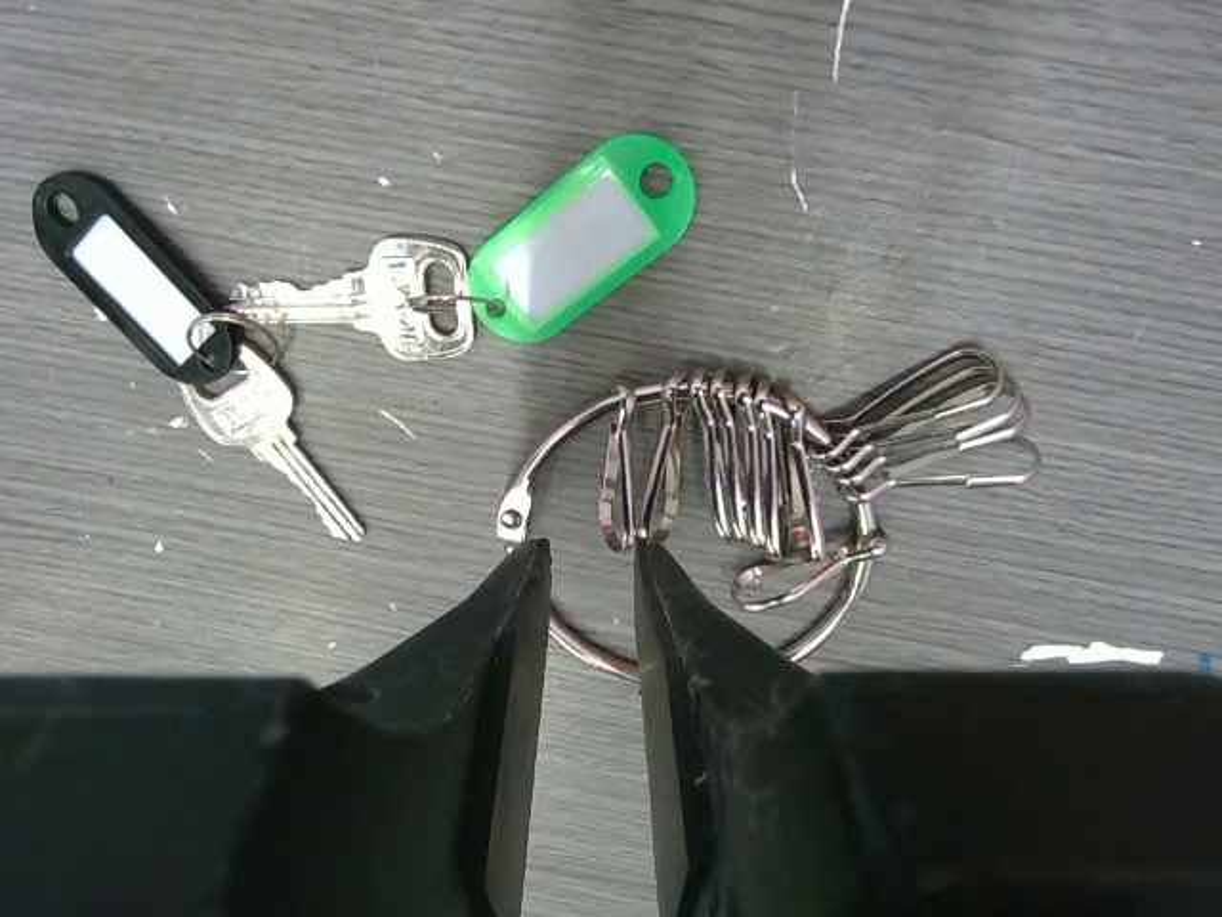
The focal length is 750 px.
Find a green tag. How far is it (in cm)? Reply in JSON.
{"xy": [604, 220], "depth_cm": 13.9}
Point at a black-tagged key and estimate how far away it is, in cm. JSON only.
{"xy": [100, 239], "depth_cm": 14.9}
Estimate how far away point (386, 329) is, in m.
0.15
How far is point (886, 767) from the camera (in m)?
0.03
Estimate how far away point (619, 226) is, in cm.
13.9
